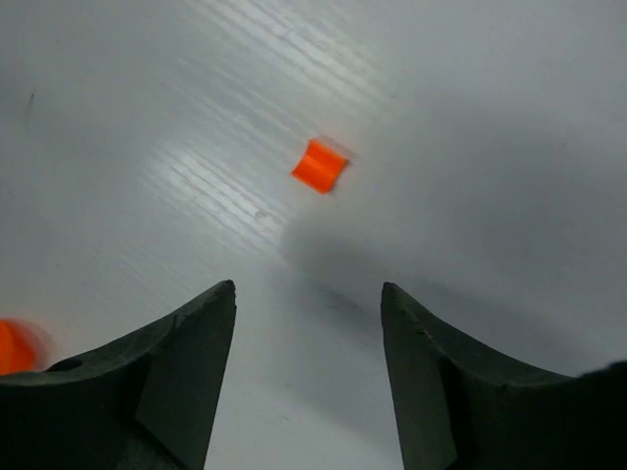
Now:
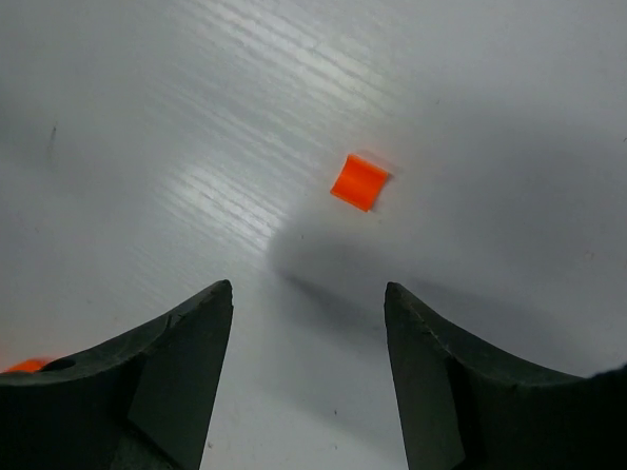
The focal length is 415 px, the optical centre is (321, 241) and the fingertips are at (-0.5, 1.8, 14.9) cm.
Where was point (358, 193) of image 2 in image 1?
[317, 176]
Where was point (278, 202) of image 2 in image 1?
[242, 181]
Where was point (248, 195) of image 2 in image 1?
[214, 172]
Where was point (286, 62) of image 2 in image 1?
[257, 47]
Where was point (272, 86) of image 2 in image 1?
[242, 69]
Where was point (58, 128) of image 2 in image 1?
[36, 94]
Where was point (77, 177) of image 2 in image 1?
[55, 145]
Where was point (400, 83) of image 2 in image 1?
[363, 76]
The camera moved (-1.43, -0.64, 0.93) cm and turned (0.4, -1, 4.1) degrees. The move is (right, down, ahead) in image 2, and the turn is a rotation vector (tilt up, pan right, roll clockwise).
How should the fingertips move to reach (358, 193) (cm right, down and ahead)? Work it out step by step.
In image 1: (317, 176)
Lens distortion: small
With the camera's turn undone = (317, 176) rotated by (-0.4, 1, -4.1) degrees = (320, 179)
Shift in x = 320 - 358 = -38 px
Pixels from centre = 320 - 321 = -1 px
Depth = (focal length · move right - pixels from centre · move ahead) / shift = (415 · (-1.43) - (-1) · 0.93) / (-38) = (-593.45 - (-0.93)) / (-38) = -592.52 / (-38) = 15.6 cm
Right of the camera = (x - centre x) · depth / focal length = (358 - 321) · 15.6 / 415 = 1.4 cm
Down from the camera = (y - centre y) · depth / focal length = (193 - 241) · 15.6 / 415 = -1.8 cm
Offset = (right, down, depth) - fingertips = (1.4, -1.8, 15.6) - (-0.5, 1.8, 14.9) = (1.9, -3.6, 0.7) cm
Between the fingers? no
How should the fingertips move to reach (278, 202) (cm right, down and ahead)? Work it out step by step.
In image 1: (242, 181)
Lens distortion: small
With the camera's turn undone = (242, 181) rotated by (-0.4, 1, -4.1) degrees = (246, 190)
Shift in x = 246 - 278 = -32 px
Pixels from centre = 246 - 321 = -75 px
Depth = (focal length · move right - pixels from centre · move ahead) / shift = (415 · (-1.43) - (-75) · 0.93) / (-32) = (-593.45 - (-69.75)) / (-32) = -523.7 / (-32) = 16.4 cm
Right of the camera = (x - centre x) · depth / focal length = (278 - 321) · 16.4 / 415 = -1.7 cm
Down from the camera = (y - centre y) · depth / focal length = (202 - 241) · 16.4 / 415 = -1.5 cm
Offset = (right, down, depth) - fingertips = (-1.7, -1.5, 16.4) - (-0.5, 1.8, 14.9) = (-1.2, -3.3, 1.5) cm
Between the fingers? no
